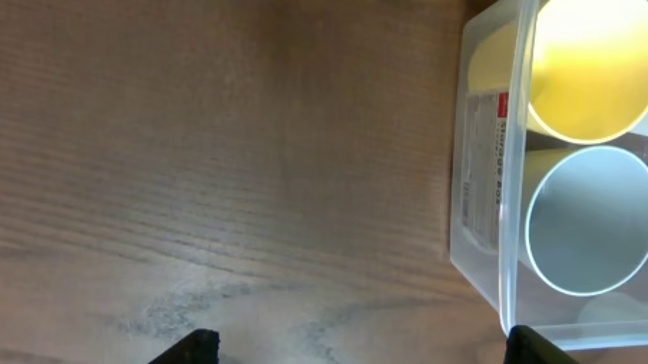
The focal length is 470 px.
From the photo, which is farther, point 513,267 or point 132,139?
point 132,139

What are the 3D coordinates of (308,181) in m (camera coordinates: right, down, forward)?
(-0.009, 0.000, 0.292)

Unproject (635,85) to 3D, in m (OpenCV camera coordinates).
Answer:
(0.161, -0.050, 0.229)

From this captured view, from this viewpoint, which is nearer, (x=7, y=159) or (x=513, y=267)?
(x=513, y=267)

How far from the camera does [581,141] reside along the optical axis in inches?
8.62

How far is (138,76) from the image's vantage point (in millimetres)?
271

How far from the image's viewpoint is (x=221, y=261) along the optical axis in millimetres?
292

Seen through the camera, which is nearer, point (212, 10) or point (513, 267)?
point (513, 267)

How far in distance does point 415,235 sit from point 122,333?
19.3cm

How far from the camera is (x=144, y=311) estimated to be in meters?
0.290

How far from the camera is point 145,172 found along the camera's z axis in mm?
279

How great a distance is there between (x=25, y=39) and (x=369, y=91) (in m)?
0.193

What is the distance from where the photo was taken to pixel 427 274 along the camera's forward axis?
31.2cm

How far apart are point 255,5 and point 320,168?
103 millimetres

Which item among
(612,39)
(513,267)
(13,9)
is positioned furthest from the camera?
(13,9)

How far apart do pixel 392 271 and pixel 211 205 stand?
12.4 cm

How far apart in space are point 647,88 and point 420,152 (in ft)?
0.422

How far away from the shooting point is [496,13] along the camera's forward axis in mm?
262

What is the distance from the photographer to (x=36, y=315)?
0.924ft

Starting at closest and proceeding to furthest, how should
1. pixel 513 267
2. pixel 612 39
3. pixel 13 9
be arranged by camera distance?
1. pixel 513 267
2. pixel 612 39
3. pixel 13 9

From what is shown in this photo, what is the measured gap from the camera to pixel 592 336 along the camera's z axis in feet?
0.772

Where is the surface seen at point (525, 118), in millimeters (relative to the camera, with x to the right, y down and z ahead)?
(91, -29, 206)

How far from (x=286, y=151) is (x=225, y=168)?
0.037m
